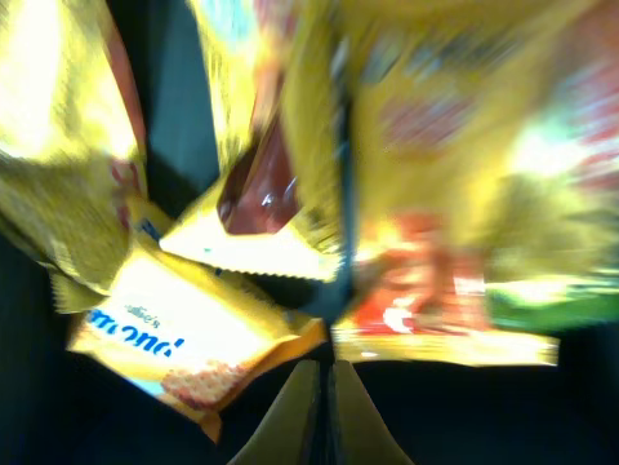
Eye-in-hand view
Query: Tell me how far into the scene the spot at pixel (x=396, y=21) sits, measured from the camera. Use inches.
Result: 3.9 in
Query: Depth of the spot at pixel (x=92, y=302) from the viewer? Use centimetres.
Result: 12.5 cm
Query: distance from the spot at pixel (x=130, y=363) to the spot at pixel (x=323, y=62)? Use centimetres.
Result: 11.0 cm
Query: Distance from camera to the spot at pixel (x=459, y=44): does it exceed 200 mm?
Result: No
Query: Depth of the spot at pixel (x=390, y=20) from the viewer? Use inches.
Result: 4.0 in
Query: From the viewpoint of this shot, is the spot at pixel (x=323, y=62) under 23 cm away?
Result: Yes
